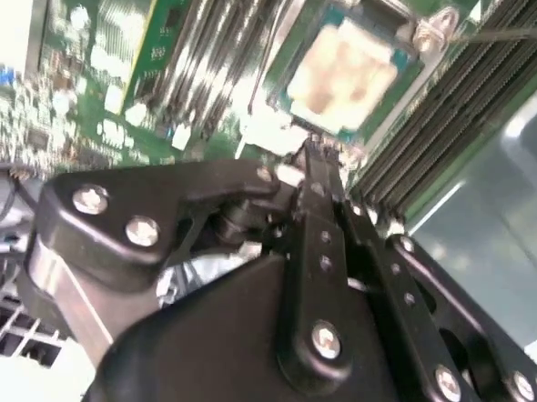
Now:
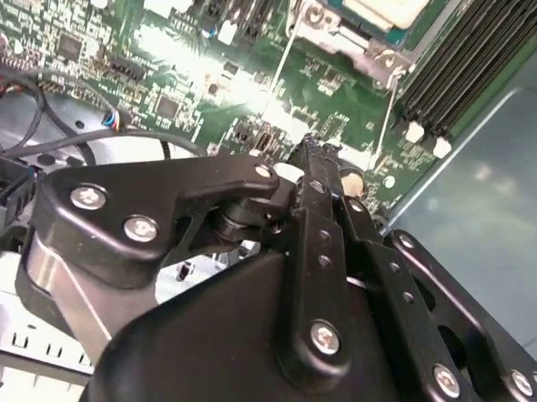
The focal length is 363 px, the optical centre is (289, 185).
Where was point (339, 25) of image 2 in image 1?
[291, 123]
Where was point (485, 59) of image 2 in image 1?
[436, 153]
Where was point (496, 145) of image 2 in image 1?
[445, 236]
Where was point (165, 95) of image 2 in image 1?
hidden
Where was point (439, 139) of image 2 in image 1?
[392, 223]
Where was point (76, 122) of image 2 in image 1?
hidden
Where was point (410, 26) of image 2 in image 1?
[359, 126]
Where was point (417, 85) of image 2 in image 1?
[370, 175]
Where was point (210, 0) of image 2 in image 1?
[166, 104]
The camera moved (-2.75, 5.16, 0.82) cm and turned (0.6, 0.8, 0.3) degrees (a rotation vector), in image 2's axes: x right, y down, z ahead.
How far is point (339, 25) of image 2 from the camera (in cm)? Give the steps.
In image 1: (291, 123)
Lens distortion: small
With the camera's turn undone = (291, 123) rotated by (-0.6, -0.8, -0.3) degrees = (286, 127)
Shift in y = 127 − 25 = 102 px
Pixels from centre = 127 − 185 = -58 px
Depth = (focal length × move down − pixels from centre × move ahead) ÷ shift = (363 × 5.16 − (-58) × 0.82) ÷ 102 = (1873.08 − (-47.56)) ÷ 102 = 1920.64 ÷ 102 = 18.8 cm
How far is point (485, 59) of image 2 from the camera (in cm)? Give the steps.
In image 1: (436, 153)
Lens distortion: small
With the camera's turn undone = (436, 153) rotated by (-0.6, -0.8, -0.3) degrees = (430, 156)
Shift in y = 156 − 59 = 97 px
Pixels from centre = 156 − 185 = -29 px
Depth = (focal length × move down − pixels from centre × move ahead) ÷ shift = (363 × 5.16 − (-29) × 0.82) ÷ 97 = (1873.08 − (-23.78)) ÷ 97 = 1896.86 ÷ 97 = 19.6 cm
